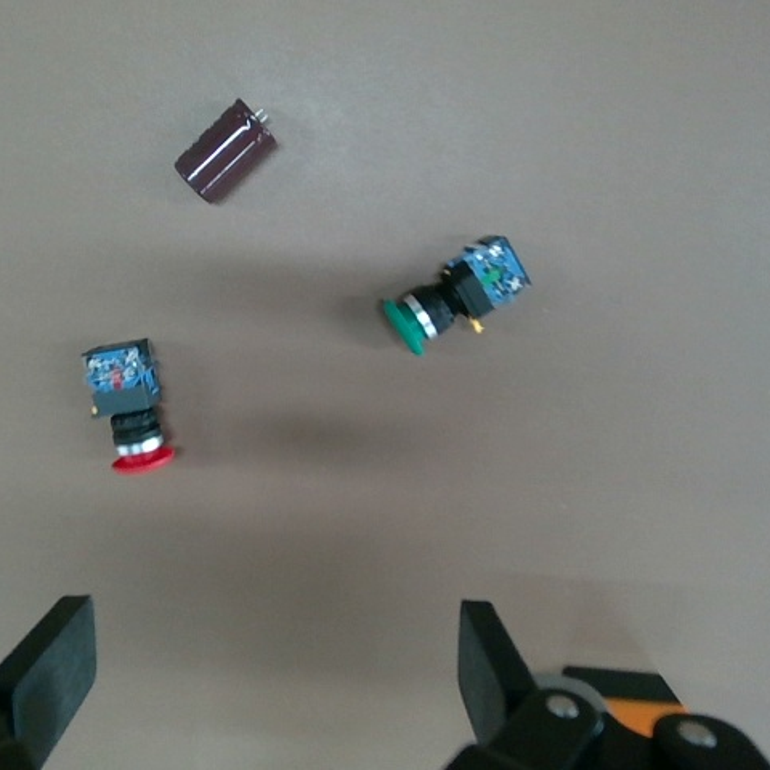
**Question:** Can you estimate how wide the small dark cylinder located at (226,148) actually is? (Unit: cm) Tell me briefly.
**Answer:** Best guess: 3.1 cm.

**Question:** So how long's the small dark cylinder located at (226,148)? (Unit: cm) Tell me briefly.
**Answer:** Best guess, 5.6 cm.

**Question:** I'd like the distance from the camera to the small dark cylinder located at (226,148). (Unit: cm) Answer in a sentence.
**Answer:** Its depth is about 33.3 cm.

**Question:** Depth of the green button located at (456,295) from the viewer? (Unit: cm) Tell me briefly.
**Answer:** Somewhere near 35.6 cm.

**Question:** How far off is the red button located at (124,409) from whoever took this picture? (Unit: cm) Answer in a sentence.
**Answer:** It's roughly 37.0 cm from the lens.

